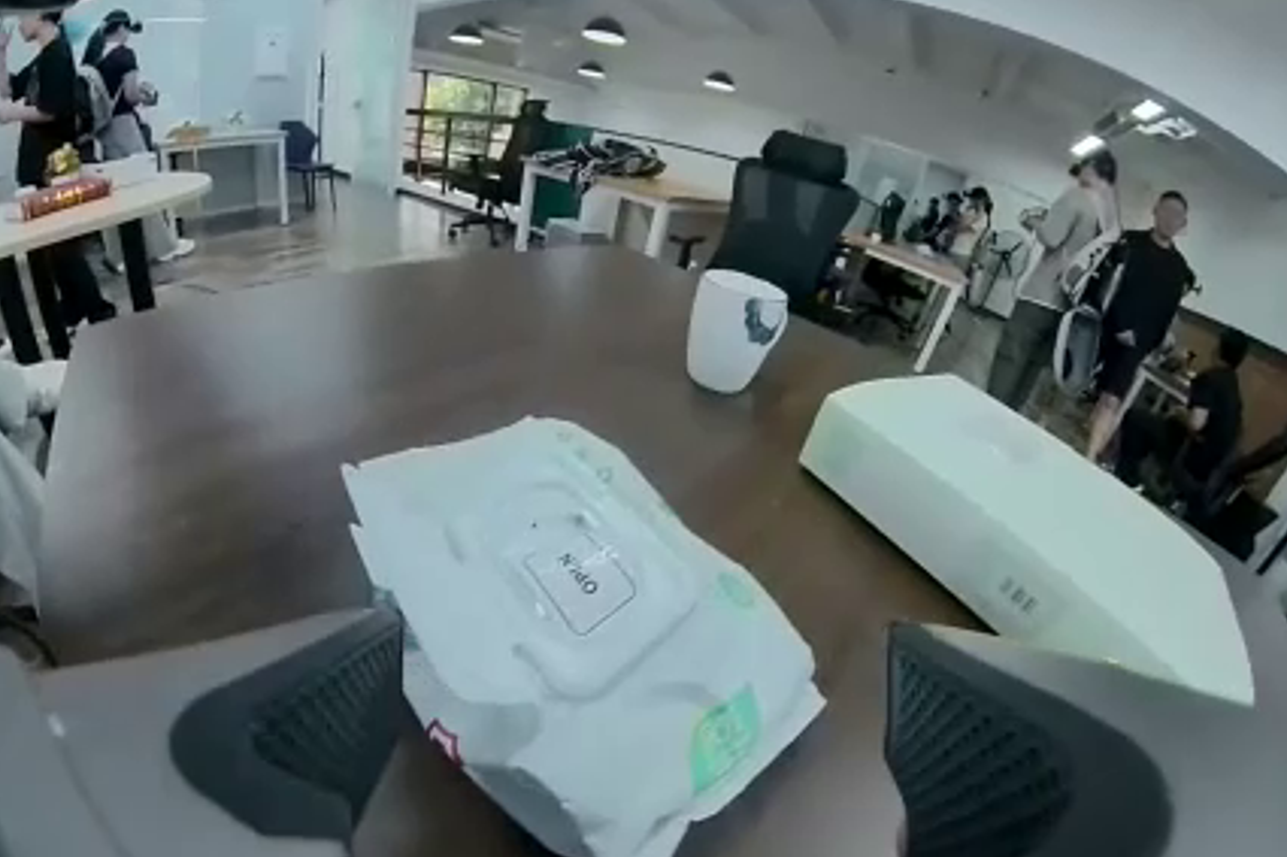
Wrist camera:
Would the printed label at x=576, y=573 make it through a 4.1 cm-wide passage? yes
